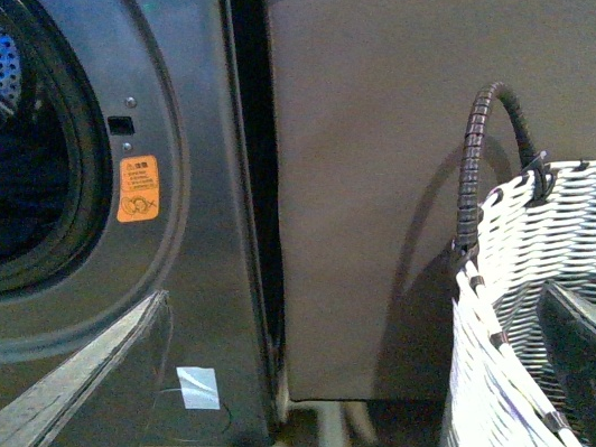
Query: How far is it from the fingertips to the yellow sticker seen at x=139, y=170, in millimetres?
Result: 304
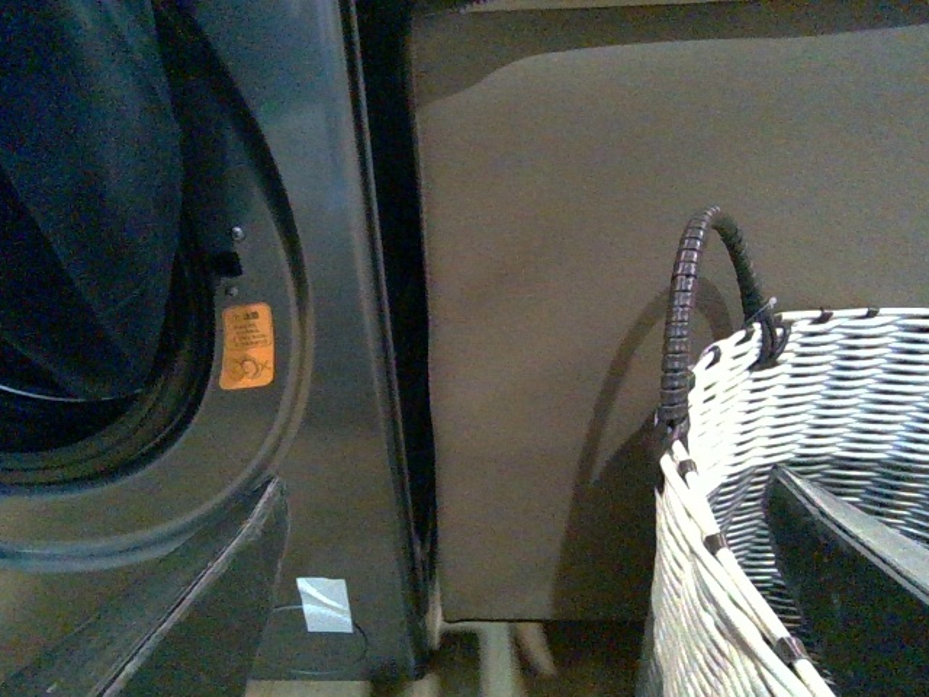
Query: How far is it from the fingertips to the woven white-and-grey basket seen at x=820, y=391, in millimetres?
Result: 367
